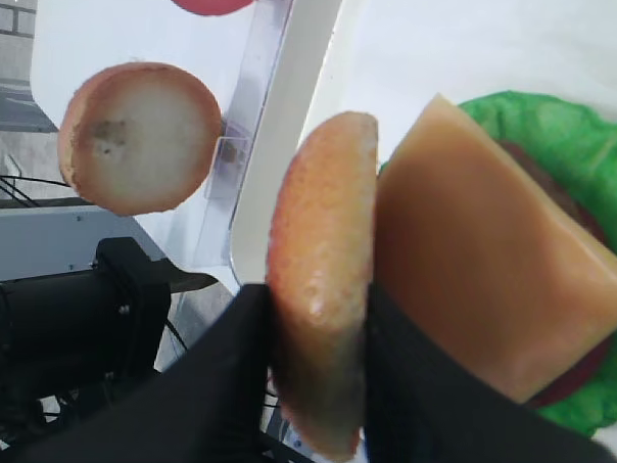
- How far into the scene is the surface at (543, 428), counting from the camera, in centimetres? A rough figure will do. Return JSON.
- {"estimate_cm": 6}
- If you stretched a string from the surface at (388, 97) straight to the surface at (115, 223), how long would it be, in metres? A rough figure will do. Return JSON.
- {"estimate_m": 0.88}
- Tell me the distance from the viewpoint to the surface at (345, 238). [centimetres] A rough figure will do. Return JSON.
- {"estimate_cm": 10}
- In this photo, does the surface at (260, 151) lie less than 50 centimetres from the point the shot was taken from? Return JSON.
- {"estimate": true}
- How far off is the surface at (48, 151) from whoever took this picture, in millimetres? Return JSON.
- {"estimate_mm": 3467}
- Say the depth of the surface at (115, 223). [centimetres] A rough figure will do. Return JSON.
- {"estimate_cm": 101}
